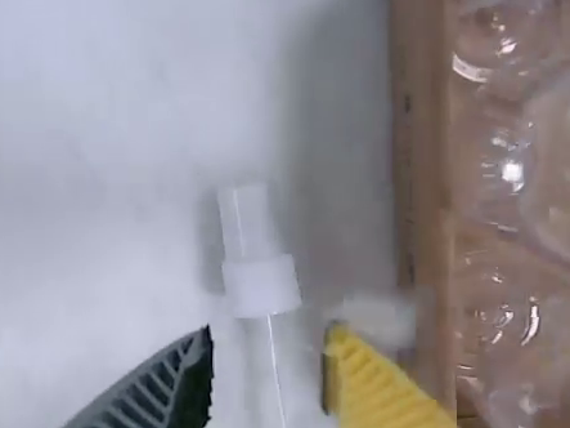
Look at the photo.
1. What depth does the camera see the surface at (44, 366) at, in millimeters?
The depth is 186 millimeters.
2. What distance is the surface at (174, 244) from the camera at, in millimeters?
Around 180 millimeters.
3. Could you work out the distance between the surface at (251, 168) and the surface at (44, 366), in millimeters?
Around 95 millimeters, point to point.
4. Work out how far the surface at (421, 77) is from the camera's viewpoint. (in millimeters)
Somewhere near 154 millimeters.
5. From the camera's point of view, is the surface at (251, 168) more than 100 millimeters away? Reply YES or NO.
YES
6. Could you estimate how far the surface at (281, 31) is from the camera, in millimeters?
The depth is 173 millimeters.
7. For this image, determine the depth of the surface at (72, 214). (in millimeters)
Roughly 177 millimeters.
